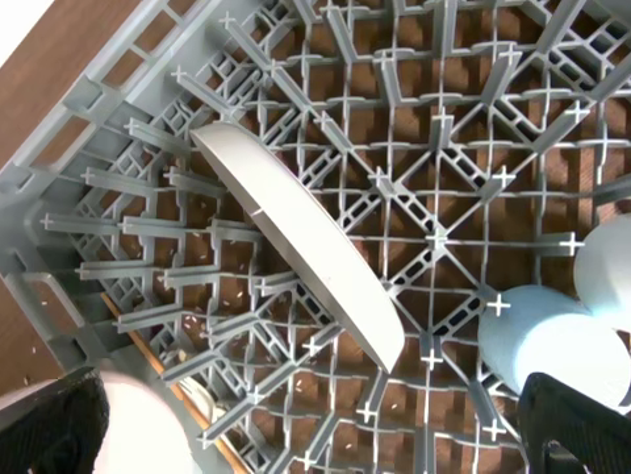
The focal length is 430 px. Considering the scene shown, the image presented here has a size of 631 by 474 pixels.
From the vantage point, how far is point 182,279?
1.095ft

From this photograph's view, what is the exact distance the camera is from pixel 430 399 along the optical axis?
0.35 metres

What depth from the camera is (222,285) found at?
15.40 inches

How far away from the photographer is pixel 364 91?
366 millimetres

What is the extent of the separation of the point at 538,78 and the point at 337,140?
0.16 meters

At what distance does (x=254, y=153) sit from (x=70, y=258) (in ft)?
1.02

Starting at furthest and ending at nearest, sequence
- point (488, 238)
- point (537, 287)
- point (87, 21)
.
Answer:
point (87, 21), point (488, 238), point (537, 287)

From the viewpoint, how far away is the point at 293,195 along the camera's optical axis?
0.603 ft

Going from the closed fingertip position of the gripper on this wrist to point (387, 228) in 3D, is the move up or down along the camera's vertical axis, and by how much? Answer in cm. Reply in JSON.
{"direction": "up", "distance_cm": 4.2}

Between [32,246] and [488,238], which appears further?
[32,246]

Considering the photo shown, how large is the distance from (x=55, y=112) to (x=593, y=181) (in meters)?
0.42

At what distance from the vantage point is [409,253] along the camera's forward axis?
349 mm

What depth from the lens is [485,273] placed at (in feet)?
1.10

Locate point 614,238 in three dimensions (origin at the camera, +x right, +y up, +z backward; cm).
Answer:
(17.9, -0.1, -25.8)

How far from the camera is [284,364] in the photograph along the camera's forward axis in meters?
0.37

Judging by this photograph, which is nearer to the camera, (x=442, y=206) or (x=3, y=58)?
(x=442, y=206)

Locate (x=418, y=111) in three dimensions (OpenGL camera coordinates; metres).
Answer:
(0.086, 0.104, -0.356)

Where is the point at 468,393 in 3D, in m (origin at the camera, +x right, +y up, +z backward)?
(0.118, -0.120, -0.330)

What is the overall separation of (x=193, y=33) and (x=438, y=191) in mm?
243

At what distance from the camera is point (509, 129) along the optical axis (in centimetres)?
33.3

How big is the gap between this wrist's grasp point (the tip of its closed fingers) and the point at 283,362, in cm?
28.7

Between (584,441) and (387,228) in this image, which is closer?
(584,441)

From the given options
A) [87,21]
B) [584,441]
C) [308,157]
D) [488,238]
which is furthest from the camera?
[87,21]

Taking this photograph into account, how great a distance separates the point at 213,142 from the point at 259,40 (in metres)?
0.23

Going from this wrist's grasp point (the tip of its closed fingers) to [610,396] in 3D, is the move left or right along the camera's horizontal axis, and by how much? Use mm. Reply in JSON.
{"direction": "right", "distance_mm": 158}

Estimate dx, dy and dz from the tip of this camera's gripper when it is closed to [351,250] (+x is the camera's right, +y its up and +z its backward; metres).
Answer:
(0.018, 0.028, -0.095)

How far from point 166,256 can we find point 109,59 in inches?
6.99
